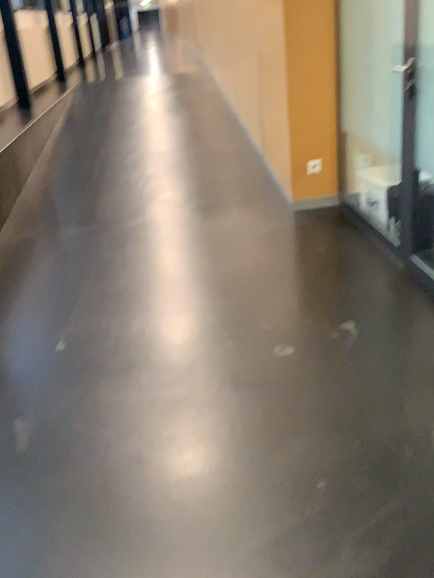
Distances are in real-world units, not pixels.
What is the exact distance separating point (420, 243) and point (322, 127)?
3.75ft

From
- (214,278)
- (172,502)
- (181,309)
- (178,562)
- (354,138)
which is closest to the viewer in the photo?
(178,562)

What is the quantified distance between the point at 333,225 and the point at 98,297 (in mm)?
1661

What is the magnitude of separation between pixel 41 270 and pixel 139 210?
113 cm

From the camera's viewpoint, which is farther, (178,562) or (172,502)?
(172,502)

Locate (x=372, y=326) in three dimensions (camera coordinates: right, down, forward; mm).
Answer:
(691, 167, 2798)

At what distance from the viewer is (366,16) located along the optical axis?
12.5 feet

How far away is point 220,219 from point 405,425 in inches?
99.3

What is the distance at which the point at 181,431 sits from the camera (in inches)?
87.0

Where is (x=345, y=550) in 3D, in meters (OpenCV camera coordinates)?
(0.33, 0.68, 1.66)

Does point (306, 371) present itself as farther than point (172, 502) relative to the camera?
Yes

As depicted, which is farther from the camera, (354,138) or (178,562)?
(354,138)

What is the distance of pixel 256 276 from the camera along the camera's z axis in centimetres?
345

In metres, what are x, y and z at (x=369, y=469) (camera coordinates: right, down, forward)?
(0.47, 0.55, 1.94)

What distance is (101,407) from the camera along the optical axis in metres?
2.40

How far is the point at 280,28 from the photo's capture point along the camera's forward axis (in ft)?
12.7

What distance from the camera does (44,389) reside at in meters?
2.56

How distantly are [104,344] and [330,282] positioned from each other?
1209 millimetres

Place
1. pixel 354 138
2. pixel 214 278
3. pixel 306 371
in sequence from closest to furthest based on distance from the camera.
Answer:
pixel 306 371 → pixel 214 278 → pixel 354 138

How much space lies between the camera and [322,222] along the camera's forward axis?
165 inches

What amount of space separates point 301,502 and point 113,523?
0.54m

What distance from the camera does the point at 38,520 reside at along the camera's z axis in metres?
1.88

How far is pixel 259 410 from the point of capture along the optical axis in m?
2.29
